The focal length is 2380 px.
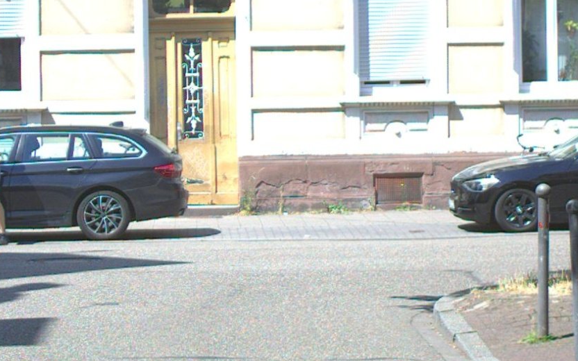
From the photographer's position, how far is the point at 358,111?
35.2 meters

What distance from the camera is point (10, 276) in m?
22.9

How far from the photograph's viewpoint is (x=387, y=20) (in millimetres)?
35415

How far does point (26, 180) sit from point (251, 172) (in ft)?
19.5

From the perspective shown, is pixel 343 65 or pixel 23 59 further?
pixel 23 59

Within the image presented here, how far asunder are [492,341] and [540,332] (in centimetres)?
34

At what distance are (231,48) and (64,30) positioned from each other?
250 cm

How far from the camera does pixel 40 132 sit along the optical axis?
30534 mm

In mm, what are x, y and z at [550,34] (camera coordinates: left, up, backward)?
(-3914, 2179, -35787)

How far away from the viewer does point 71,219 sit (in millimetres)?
30321

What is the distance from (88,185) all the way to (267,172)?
5.35 metres

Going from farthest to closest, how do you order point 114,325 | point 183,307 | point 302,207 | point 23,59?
point 23,59 > point 302,207 > point 183,307 > point 114,325

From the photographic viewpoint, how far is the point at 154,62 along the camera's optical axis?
115ft

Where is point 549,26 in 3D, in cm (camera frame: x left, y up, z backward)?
(-392, 230, -3605)

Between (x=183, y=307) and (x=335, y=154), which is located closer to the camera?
(x=183, y=307)

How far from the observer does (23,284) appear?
21.9 m

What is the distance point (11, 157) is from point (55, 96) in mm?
5309

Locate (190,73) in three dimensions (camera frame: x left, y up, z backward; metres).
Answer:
(1.46, 1.58, -35.37)

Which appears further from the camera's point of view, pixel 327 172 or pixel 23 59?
pixel 23 59

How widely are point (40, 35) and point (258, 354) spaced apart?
792 inches

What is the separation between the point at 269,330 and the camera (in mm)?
17303

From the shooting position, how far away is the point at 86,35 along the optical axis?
3504 cm

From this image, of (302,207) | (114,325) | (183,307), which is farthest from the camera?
(302,207)
